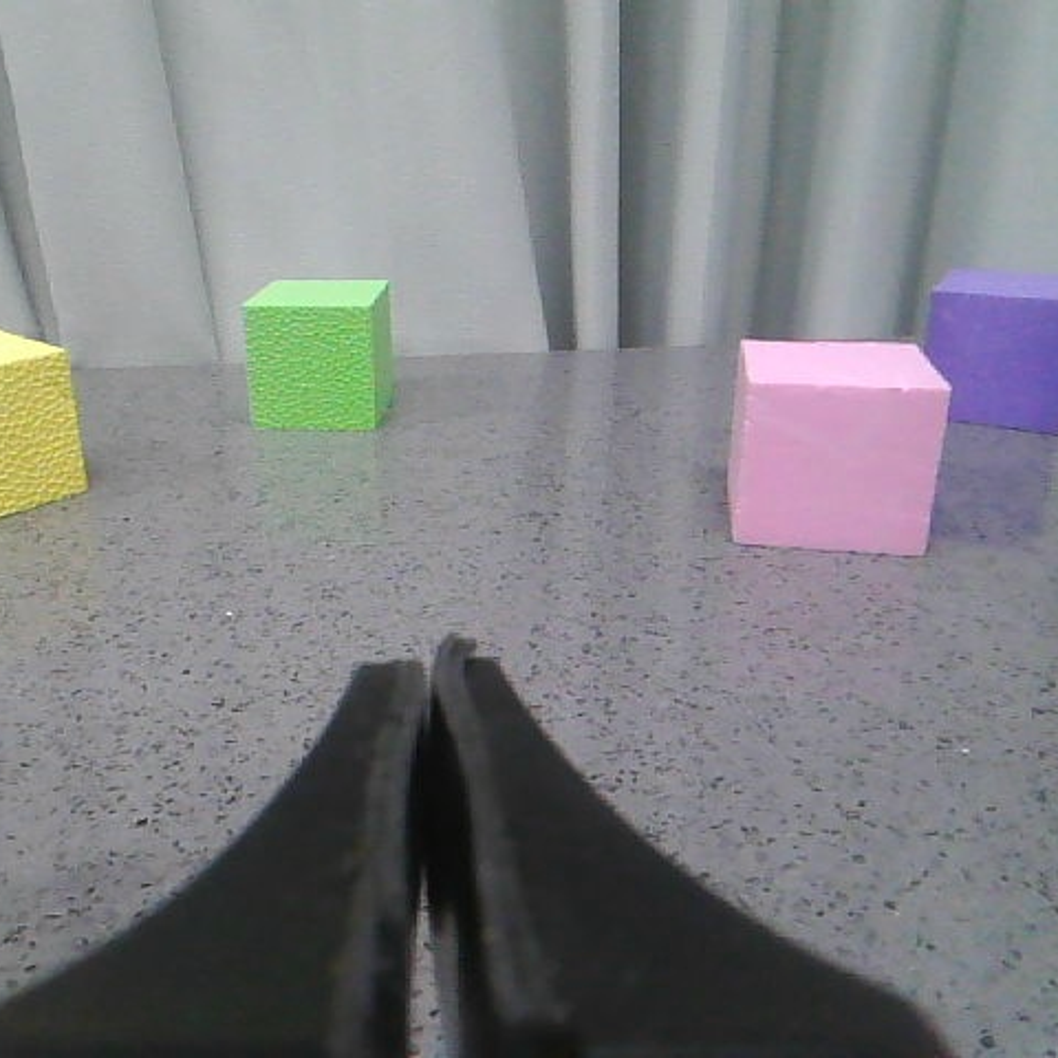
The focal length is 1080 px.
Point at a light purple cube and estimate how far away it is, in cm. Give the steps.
Location: (1003, 329)
Opposite edges: (991, 423), (1012, 275)
Apparent span = √((1012 − 991)² + (423 − 275)²) = 149 px
Actual span ≈ 6.8 cm
Depth = focal length × actual span ÷ apparent span = 1080 × 6.8 ÷ 149 = 49.3 cm
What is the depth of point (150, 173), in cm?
59.1
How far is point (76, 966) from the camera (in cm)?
6.3
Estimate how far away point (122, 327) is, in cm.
62.2
